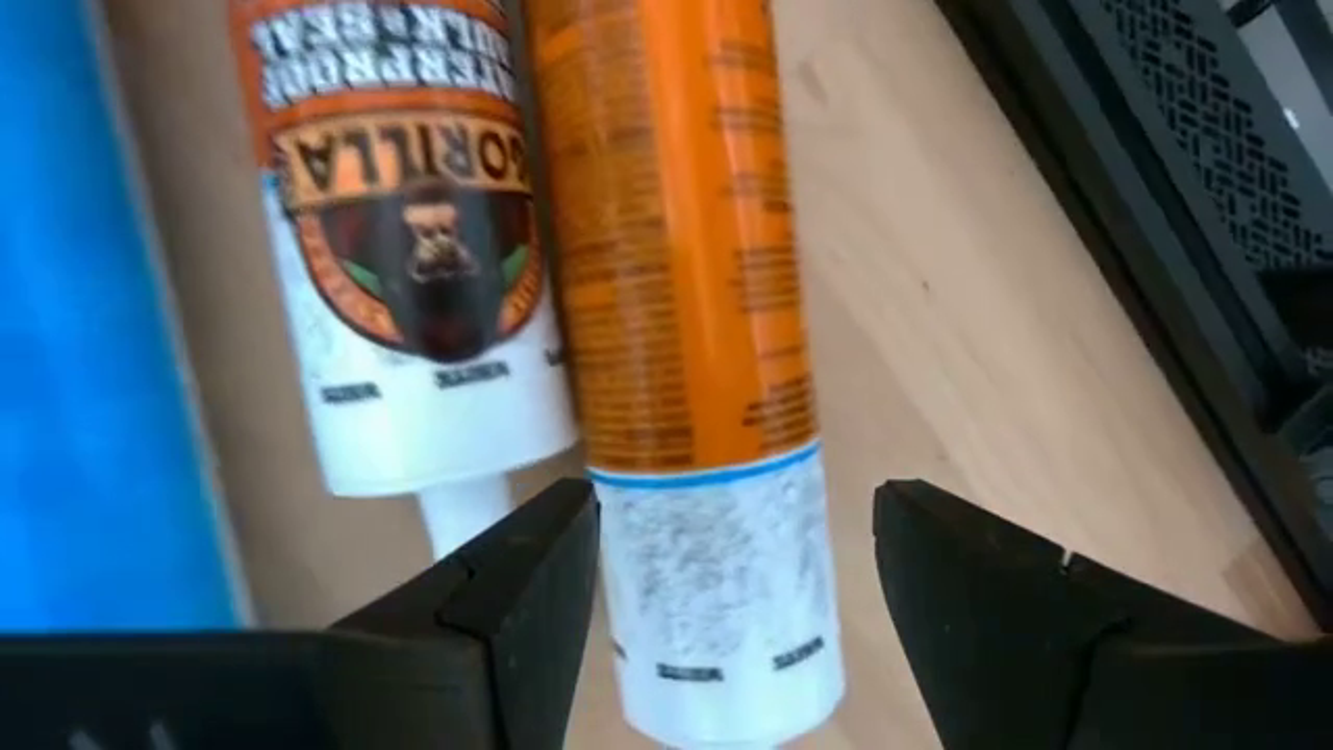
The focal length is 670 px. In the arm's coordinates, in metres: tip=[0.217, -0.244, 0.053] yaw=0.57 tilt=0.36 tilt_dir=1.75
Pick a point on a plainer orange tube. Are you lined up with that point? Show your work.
Plainer orange tube: pixel (655, 69)
Spot straight below the gripper: (728, 485)
Offset right in the picture ≈ -0.013 m
Offset up in the picture ≈ 0.067 m
Picture right, in the arm's axes = (cos(yaw), sin(yaw)) = (cos(0.57), sin(0.57)) = (0.842, 0.540)
Picture up, in the arm's axes = (-sin(yaw), cos(yaw)) = (-0.540, 0.842)
Move = offset right * picture right + offset up * picture up = -0.013 * (0.842, 0.540) + 0.067 * (-0.540, 0.842) = (-0.047, 0.049) m
New position = tip + move = (0.217, -0.244) + (-0.047, 0.049) = (0.170, -0.195) m
Length of the move = sqrt((-0.047)^2 + 0.049^2) = 0.068 m
Lined up (within 0.02 m)? 0.068 >= 0.02, so no
